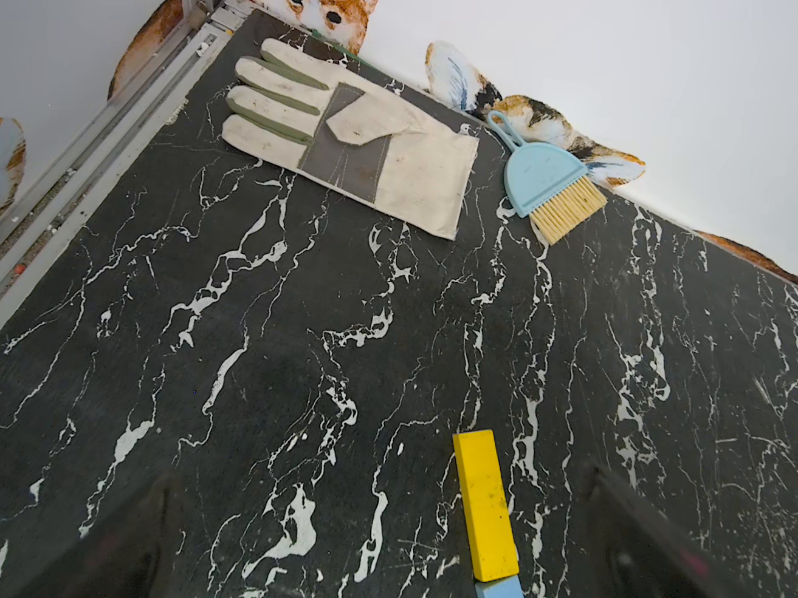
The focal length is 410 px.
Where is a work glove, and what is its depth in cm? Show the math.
Pixel: (315, 119)
Edge pixels: (238, 85), (466, 184)
Apparent size = sqrt((466 - 238)^2 + (184 - 85)^2) = 249 px
Actual size: about 24.3 cm
Distance = focal length * actual size / apparent size = 410 * 24.3 / 249 = 40.0 cm
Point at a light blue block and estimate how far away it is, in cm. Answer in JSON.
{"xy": [501, 597], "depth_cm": 27.9}
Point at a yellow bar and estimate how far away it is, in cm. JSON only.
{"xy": [485, 504], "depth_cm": 30.0}
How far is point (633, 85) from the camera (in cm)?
42.1
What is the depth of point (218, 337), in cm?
31.1
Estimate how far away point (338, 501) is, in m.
0.289
